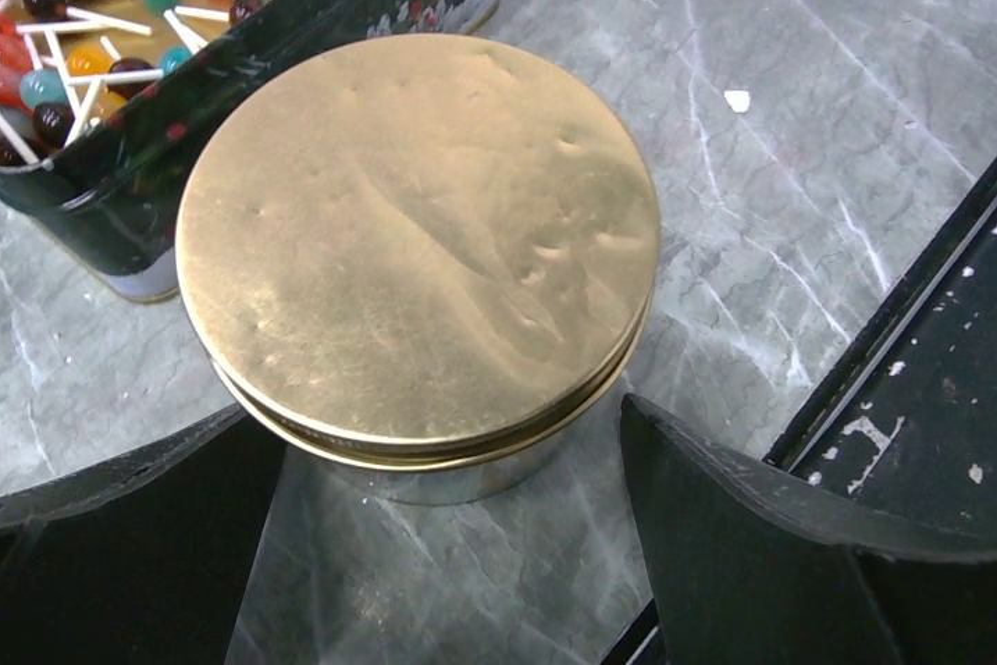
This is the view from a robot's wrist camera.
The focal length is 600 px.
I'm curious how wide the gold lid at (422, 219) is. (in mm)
About 79 mm across.
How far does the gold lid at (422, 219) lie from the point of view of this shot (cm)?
Its depth is about 10.0 cm.
